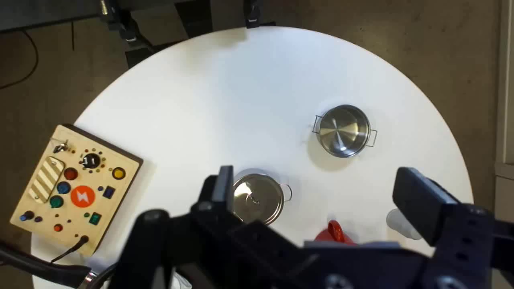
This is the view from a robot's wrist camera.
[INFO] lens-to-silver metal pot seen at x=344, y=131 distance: 56.7 cm
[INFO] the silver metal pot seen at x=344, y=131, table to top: 3.1 cm
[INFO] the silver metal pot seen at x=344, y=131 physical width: 9.9 cm
